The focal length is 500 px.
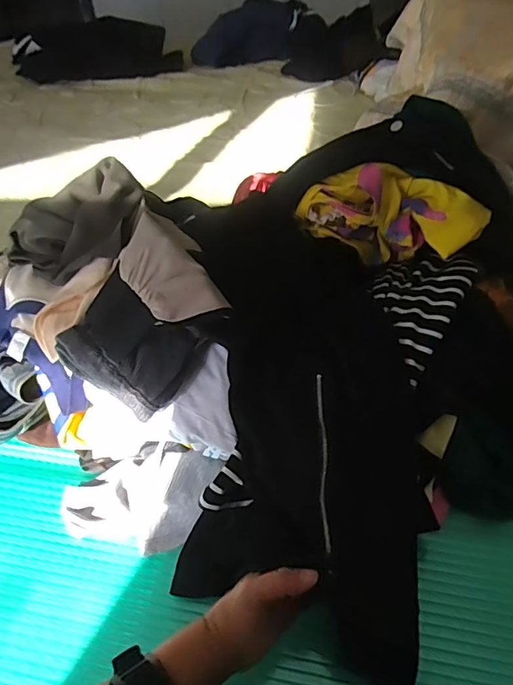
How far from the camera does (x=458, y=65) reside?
27.79 inches

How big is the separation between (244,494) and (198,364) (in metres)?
0.14

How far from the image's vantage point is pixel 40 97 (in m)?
1.52

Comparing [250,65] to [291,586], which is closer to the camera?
[291,586]

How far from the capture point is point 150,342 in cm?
49.3

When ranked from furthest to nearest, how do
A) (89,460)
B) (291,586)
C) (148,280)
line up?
(89,460) → (148,280) → (291,586)

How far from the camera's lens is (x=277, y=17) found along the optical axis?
150.6cm

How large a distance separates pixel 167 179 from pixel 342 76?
0.64m

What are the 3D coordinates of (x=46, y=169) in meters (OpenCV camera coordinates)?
(-0.509, -0.419, 1.218)

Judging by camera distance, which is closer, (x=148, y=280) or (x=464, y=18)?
(x=148, y=280)

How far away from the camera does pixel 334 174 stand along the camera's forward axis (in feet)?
1.95

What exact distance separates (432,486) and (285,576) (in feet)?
0.76

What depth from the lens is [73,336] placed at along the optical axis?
0.54 meters

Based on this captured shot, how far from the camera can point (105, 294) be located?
1.716 ft

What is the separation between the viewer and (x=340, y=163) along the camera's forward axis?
0.61 metres

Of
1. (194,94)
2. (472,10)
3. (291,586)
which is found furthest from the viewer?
(194,94)

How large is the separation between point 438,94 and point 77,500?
0.75 m

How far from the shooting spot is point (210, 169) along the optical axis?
1.21 metres

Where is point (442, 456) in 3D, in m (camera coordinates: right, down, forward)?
(0.204, 0.125, 0.553)

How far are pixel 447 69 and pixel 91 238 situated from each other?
57.2 centimetres

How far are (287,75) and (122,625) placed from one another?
1482mm

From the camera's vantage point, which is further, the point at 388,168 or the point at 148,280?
the point at 388,168

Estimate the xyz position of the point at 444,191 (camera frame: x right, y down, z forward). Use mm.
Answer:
(218, -175, 584)
